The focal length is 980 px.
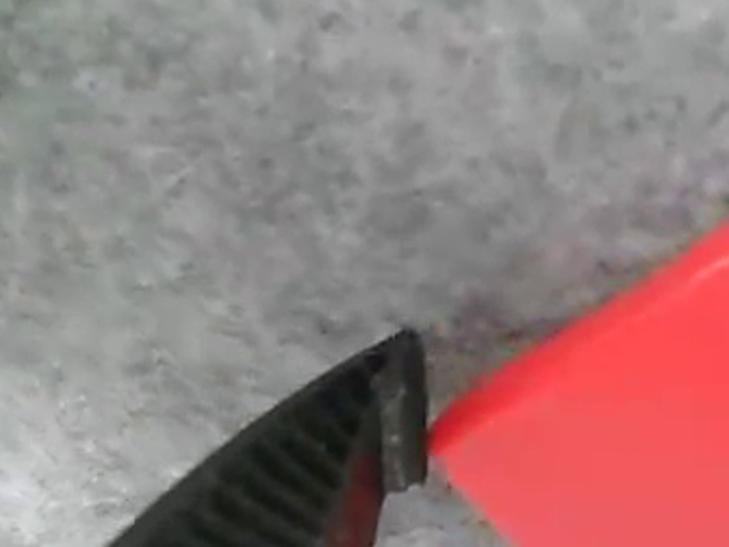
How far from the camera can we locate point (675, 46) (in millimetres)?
93

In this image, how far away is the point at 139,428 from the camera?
5.26 inches

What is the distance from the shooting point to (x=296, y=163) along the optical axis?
0.110 metres

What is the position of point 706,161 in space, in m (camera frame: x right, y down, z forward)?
(0.035, -0.011, 0.097)

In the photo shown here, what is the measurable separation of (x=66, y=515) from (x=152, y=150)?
5.8 centimetres

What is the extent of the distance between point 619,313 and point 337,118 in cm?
3.7

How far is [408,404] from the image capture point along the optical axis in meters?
0.110

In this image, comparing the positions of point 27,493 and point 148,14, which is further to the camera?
point 27,493

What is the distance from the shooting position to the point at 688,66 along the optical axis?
9.4cm

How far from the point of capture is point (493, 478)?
0.115 metres

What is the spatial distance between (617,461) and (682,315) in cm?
2.0

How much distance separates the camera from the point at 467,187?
0.106m

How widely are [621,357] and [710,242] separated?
1.6cm

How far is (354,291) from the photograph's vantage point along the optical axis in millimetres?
116

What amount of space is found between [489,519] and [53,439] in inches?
2.33

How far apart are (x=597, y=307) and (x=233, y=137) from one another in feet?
0.147

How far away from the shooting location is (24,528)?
0.482ft

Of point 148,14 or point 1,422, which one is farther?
point 1,422

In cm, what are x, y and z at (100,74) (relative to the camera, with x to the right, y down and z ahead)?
(-2.9, -2.2, 11.1)

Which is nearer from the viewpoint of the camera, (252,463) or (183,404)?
(252,463)

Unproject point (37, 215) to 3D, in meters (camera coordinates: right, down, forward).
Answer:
(-0.038, -0.007, 0.122)
